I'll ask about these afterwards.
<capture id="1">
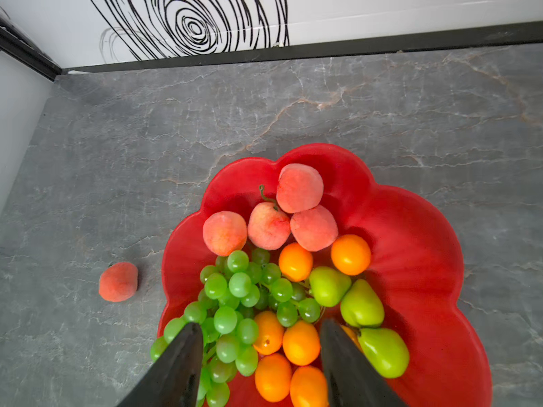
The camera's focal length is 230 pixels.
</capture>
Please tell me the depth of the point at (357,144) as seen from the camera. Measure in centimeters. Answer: around 24.4 cm
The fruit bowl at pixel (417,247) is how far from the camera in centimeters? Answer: around 17.2 cm
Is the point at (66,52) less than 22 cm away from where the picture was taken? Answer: no
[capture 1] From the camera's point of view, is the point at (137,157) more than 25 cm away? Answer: yes
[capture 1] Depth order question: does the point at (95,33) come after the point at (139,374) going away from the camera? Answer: yes
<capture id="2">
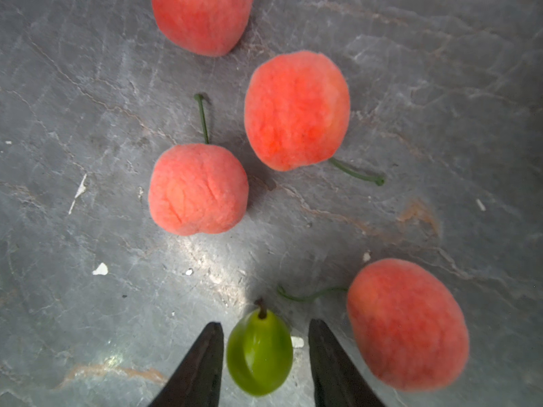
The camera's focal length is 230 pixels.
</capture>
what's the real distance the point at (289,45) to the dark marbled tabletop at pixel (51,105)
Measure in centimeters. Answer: around 14.5 cm
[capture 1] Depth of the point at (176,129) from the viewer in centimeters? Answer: around 33.2 cm
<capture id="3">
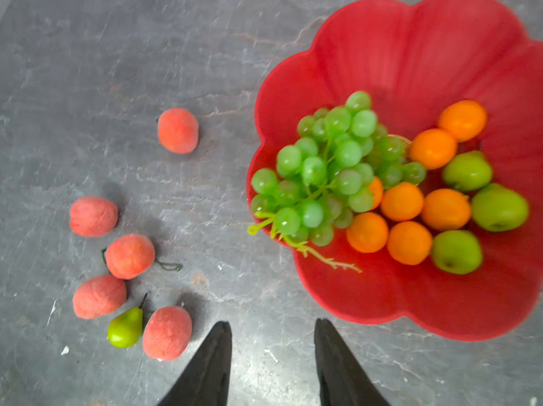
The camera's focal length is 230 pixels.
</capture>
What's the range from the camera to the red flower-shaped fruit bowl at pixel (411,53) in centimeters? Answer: around 20.6 cm
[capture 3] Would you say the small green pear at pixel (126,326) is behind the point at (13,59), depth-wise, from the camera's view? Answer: no
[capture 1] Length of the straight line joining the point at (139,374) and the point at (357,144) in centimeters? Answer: around 35.0 cm
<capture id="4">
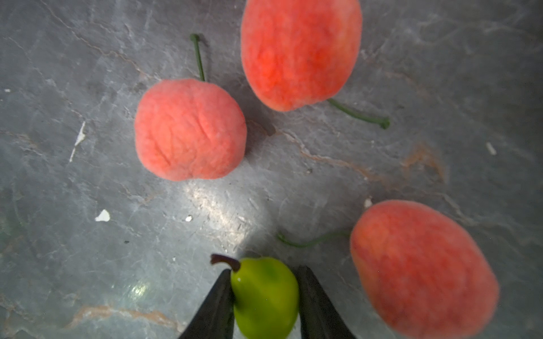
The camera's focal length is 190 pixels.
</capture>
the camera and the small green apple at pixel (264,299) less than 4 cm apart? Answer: no
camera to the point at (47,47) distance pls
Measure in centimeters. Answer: around 11.3 cm
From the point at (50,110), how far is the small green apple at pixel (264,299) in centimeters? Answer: around 16.0 cm
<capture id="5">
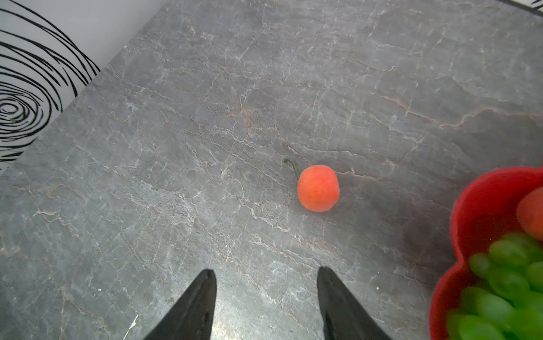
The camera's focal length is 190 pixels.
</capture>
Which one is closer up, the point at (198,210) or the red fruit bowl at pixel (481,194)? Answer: the red fruit bowl at pixel (481,194)
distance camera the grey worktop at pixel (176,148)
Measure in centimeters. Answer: around 25.9 cm
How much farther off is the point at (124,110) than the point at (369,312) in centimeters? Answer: around 12.1 cm
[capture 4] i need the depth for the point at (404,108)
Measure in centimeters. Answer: around 8.4 cm
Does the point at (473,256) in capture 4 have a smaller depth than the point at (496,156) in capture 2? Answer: yes
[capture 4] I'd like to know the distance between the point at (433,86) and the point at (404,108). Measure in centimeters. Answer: around 1.4 cm
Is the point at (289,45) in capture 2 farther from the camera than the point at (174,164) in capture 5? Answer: no
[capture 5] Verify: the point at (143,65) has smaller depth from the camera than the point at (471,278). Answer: no
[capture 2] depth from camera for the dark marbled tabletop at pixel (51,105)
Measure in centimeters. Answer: around 13.4 cm
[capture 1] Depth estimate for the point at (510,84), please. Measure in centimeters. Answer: around 21.4 cm
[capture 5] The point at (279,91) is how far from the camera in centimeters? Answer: around 25.2 cm
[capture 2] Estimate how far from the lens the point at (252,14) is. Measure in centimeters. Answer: around 11.5 cm
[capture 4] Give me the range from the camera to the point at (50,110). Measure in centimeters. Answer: around 11.6 cm
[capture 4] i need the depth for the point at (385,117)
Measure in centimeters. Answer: around 8.6 cm
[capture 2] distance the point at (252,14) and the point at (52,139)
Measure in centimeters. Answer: around 13.6 cm
